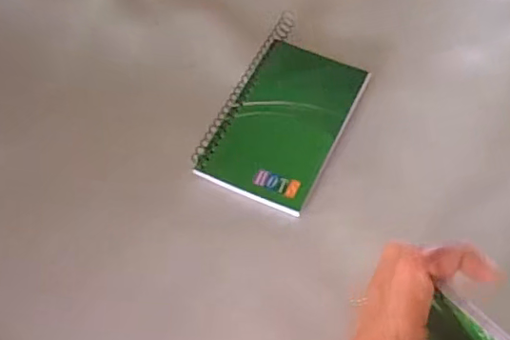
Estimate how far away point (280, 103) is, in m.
0.394
